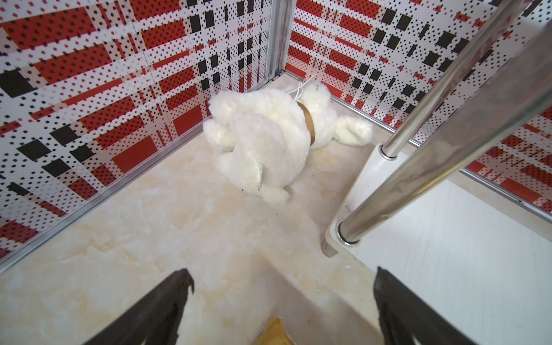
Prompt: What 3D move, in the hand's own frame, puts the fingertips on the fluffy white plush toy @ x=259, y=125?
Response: 2.2 centimetres left, then 2.8 centimetres up, then 17.0 centimetres forward

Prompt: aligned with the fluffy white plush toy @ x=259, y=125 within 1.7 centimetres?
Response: Nope

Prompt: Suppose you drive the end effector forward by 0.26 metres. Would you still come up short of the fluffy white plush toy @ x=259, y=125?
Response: Nope

